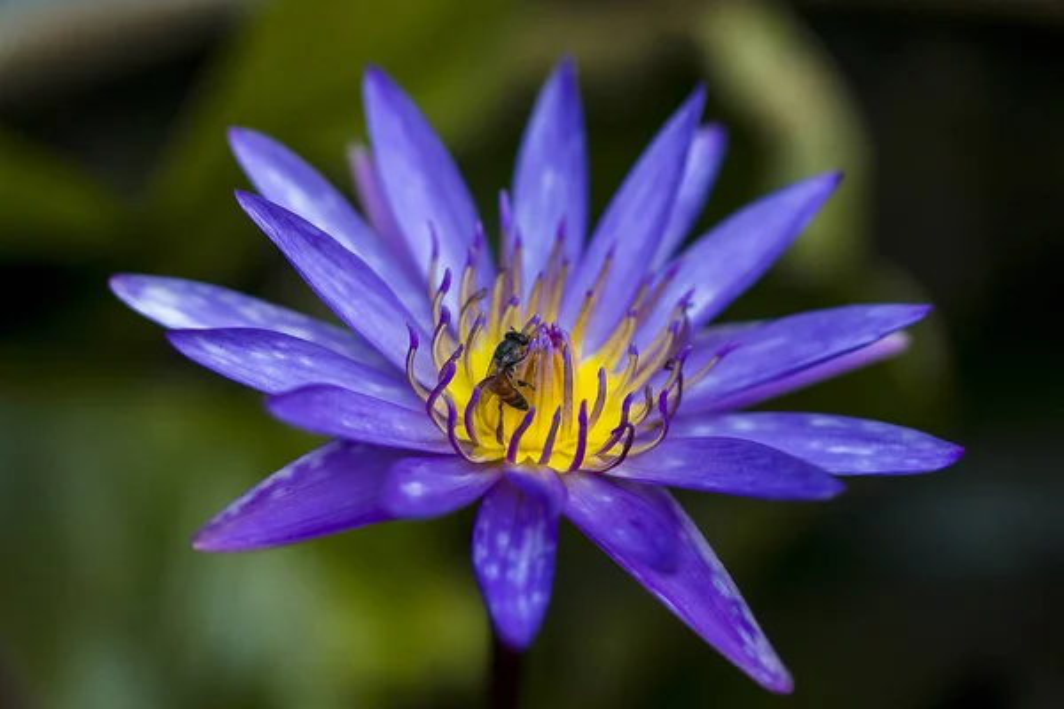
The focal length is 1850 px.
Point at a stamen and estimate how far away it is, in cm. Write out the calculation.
Pixel: (566, 383)
Edge pixels: (564, 332), (568, 431)
Size in pixels = √((568 − 564)² + (431 − 332)²) = 99 px
Physical size ≈ 1.5 cm
Distance from the camera = focal length × physical size / size in pixels = 1850 × 1.5 / 99 = 28.0 cm
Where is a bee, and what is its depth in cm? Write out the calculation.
Pixel: (508, 371)
Edge pixels: (500, 412), (511, 330)
Size in pixels = √((511 − 500)² + (412 − 330)²) = 83 px
Physical size ≈ 1.2 cm
Distance from the camera = focal length × physical size / size in pixels = 1850 × 1.2 / 83 = 26.7 cm
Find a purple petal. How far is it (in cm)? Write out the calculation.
Pixel: (832, 442)
Edge pixels: (676, 424), (960, 456)
Size in pixels = √((960 − 676)² + (456 − 424)²) = 286 px
Physical size ≈ 3.8 cm
Distance from the camera = focal length × physical size / size in pixels = 1850 × 3.8 / 286 = 24.6 cm
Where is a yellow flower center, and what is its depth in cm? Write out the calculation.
Pixel: (547, 374)
Edge pixels: (412, 346), (678, 399)
Size in pixels = √((678 − 412)² + (399 − 346)²) = 271 px
Physical size ≈ 4.0 cm
Distance from the camera = focal length × physical size / size in pixels = 1850 × 4.0 / 271 = 27.3 cm
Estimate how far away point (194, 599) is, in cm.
34.2
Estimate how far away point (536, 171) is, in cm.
28.9
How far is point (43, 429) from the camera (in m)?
0.352
